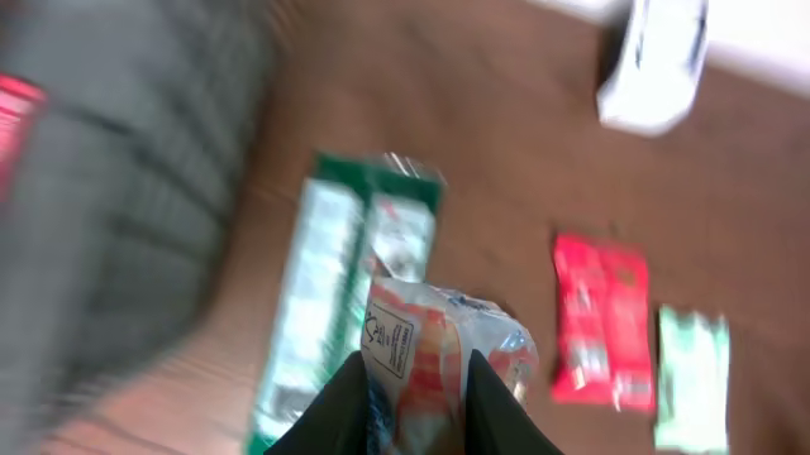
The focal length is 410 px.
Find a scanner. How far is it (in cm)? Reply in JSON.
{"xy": [652, 63], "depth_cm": 44.2}
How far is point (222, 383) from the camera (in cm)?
38.4
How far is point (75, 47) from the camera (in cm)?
39.1
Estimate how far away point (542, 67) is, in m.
0.502
